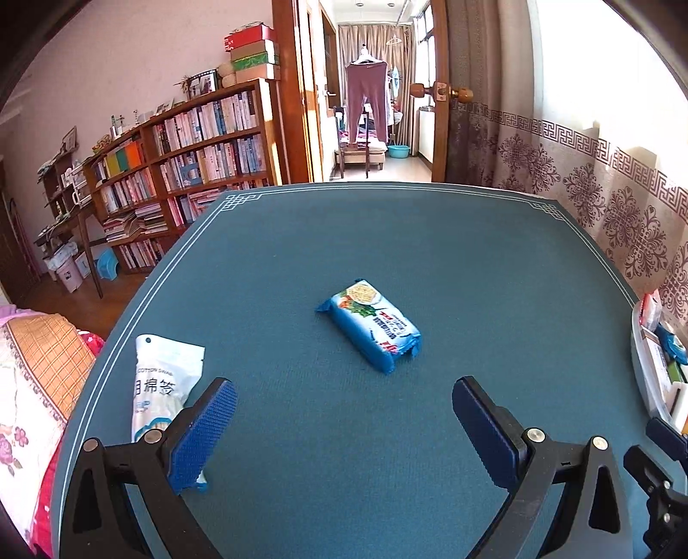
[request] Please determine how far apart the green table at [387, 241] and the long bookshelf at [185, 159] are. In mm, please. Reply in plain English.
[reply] As the crow flies, the green table at [387, 241] to the long bookshelf at [185, 159] is 1505 millimeters.
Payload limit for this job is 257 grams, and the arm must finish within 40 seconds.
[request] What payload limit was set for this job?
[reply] 257 grams
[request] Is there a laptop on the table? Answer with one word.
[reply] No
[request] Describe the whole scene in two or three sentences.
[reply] A blue-green tabletop with a pale line border holds a blue packet in the middle and a white pouch on the left, with dark gripper fingers in the foreground. Behind it are a wooden bookshelf full of books and an open doorway where a pair of trousers hangs. Patterned curtains cover the window on the right.
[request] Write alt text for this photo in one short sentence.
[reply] Gripper fingers over a blue-green table with two packets, in a room with a bookshelf and curtains.
